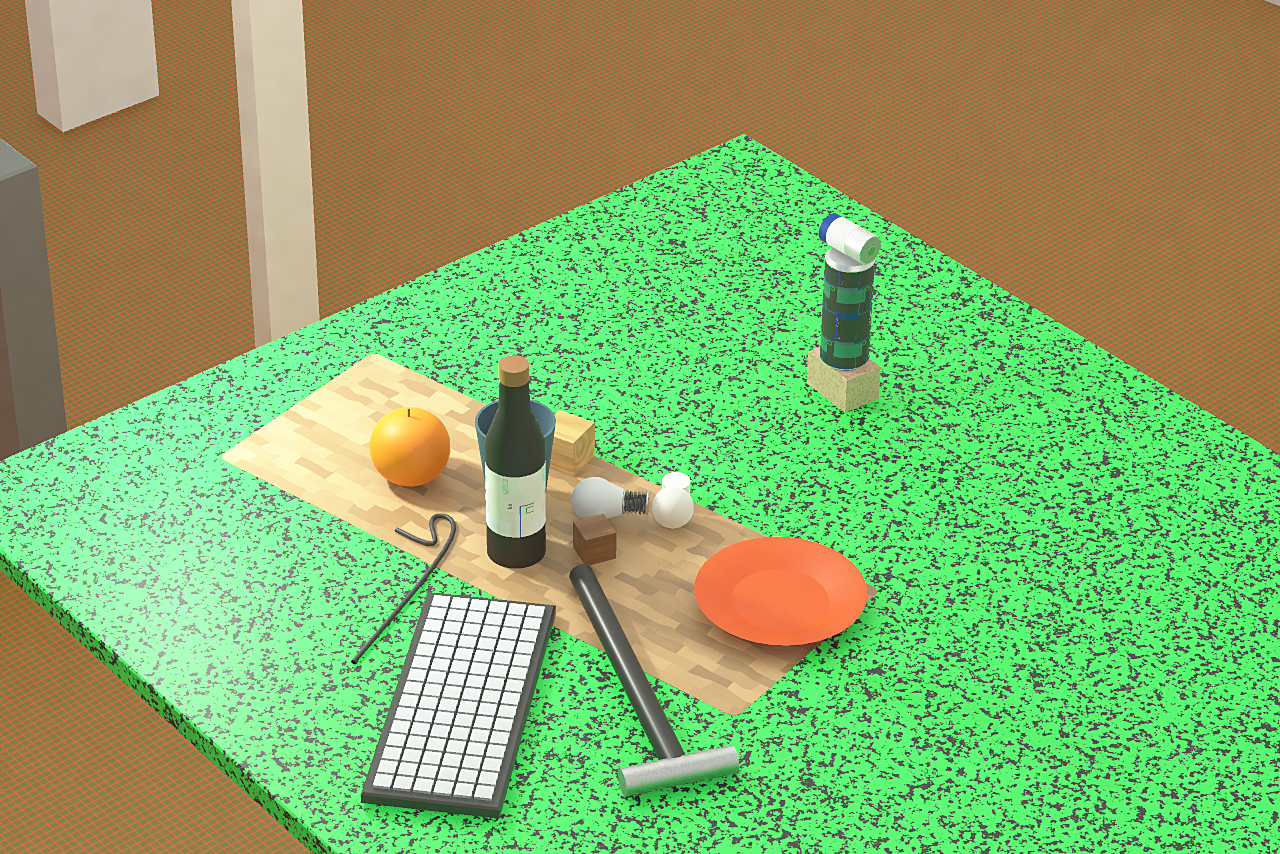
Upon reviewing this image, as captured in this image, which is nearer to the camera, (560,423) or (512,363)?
(512,363)

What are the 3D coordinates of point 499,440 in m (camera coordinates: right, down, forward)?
(-0.138, 0.013, 3.249)

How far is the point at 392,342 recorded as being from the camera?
365.4 cm

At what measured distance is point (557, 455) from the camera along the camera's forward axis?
11.328 feet

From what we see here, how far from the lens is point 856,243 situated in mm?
3452

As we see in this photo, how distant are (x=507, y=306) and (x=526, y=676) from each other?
0.658 meters

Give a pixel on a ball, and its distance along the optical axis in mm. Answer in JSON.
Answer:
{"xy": [672, 507], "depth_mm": 3360}

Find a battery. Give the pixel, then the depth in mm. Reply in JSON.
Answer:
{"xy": [849, 238], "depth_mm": 3459}

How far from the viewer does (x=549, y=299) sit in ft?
12.226

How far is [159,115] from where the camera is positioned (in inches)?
229.28

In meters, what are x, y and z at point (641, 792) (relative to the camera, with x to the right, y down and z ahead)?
(0.001, 0.338, 3.053)

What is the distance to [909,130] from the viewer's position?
19.068 feet

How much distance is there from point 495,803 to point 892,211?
2.721m

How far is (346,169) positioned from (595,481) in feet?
7.906

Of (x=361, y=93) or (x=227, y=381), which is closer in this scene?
(x=227, y=381)

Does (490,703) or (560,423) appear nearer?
(490,703)

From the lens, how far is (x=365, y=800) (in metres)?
3.043

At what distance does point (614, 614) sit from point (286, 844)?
122.3 centimetres

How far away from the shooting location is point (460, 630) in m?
3.230
